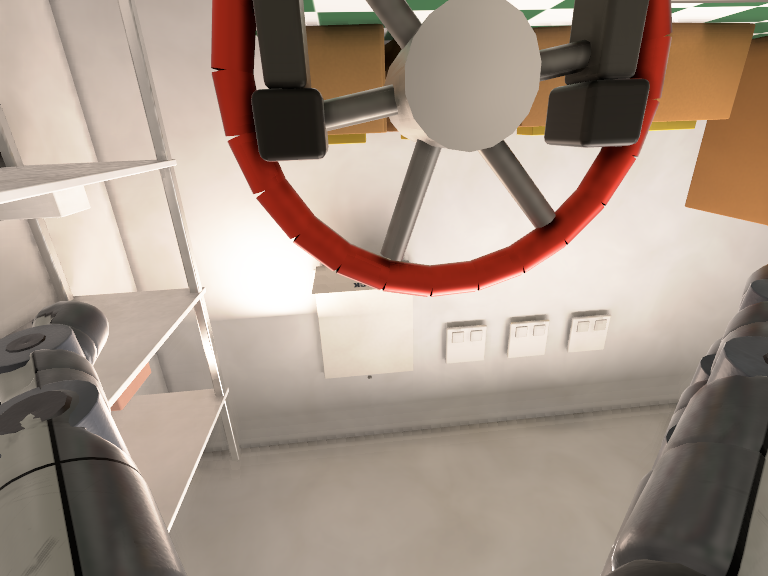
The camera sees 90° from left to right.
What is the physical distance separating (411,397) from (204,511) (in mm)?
1181

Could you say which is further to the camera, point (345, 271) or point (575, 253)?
point (575, 253)

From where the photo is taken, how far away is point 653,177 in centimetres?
188.1

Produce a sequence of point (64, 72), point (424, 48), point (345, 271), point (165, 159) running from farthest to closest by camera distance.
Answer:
point (64, 72) > point (165, 159) > point (345, 271) > point (424, 48)

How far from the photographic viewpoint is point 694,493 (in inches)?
1.72

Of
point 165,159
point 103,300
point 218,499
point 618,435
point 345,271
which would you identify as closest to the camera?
point 345,271

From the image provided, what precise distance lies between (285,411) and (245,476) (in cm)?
37.8

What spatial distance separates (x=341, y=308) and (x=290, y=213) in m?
1.70

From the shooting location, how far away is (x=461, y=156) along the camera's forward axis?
174.7cm

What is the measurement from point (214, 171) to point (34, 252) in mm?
694

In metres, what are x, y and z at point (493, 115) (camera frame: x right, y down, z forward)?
(0.053, -0.084, 0.188)

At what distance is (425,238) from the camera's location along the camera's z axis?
1.88m

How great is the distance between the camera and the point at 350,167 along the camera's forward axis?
1.71m

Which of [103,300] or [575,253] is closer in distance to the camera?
[103,300]

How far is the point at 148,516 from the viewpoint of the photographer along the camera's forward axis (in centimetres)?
5.9

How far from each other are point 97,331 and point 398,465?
219.6 centimetres

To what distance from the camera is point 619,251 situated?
2.01m

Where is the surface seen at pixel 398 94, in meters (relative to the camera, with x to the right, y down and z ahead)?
(0.008, -0.100, 0.200)

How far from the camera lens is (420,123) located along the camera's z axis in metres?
0.19

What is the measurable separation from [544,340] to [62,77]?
243.3 centimetres

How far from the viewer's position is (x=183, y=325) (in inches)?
75.34

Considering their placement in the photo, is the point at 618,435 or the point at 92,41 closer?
the point at 92,41

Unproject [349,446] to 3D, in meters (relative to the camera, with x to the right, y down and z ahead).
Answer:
(-0.199, 0.914, 2.224)
